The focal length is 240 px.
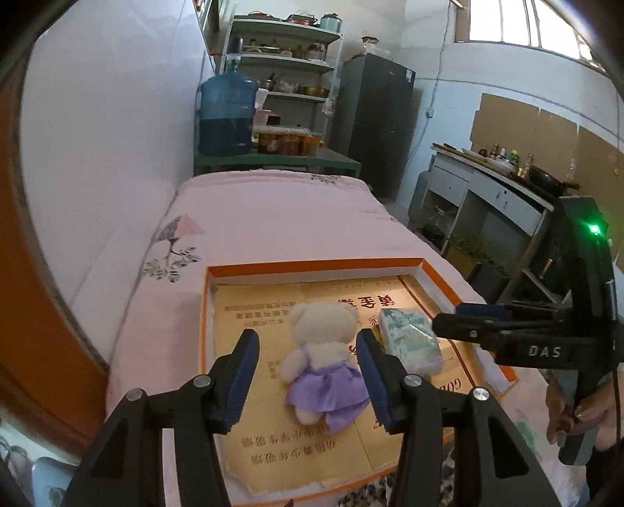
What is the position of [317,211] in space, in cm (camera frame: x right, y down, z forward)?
(1.7, -12.8, 49.2)

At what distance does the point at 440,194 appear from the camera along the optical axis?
1.325 meters

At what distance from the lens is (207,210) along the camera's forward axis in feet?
1.425

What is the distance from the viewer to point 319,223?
446 mm

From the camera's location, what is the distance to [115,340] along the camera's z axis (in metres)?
0.185

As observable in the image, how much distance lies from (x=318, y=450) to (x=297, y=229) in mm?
343

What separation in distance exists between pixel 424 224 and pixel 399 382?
173.8 centimetres

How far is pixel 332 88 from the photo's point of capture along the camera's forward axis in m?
1.705

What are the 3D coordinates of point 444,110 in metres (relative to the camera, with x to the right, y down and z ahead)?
(1.230, -1.471, 1.552)

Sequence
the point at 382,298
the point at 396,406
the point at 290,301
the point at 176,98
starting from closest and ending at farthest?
the point at 396,406
the point at 290,301
the point at 382,298
the point at 176,98

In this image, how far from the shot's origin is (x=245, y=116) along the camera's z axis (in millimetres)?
888

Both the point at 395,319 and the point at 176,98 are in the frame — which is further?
the point at 176,98

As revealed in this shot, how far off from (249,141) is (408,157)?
1844 mm

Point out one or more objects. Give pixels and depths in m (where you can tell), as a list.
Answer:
- blue water jug [228,113]
- bed [281,222]: 0.425 m
- cream teddy [324,332]: 0.184 m

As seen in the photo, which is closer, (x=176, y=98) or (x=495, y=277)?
(x=176, y=98)

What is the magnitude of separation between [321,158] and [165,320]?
3.490 feet

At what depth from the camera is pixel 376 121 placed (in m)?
1.814

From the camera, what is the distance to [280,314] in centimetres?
24.6
